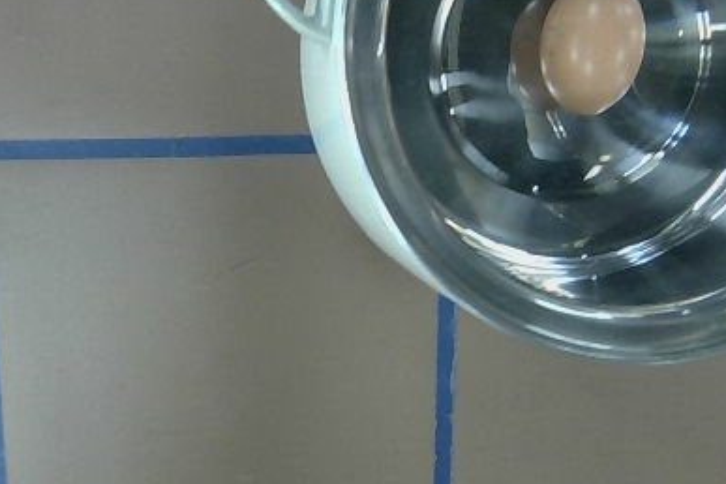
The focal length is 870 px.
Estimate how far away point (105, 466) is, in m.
0.463
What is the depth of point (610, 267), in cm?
39.8
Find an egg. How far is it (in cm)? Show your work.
Location: (591, 32)
Edges: (541, 45), (644, 45)
Size in pixels = 644 - 541 = 103 px
Actual size ≈ 4.3 cm
Depth = focal length · actual size / size in pixels = 870 · 4.3 / 103 = 36.3 cm
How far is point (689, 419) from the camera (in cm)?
48.5
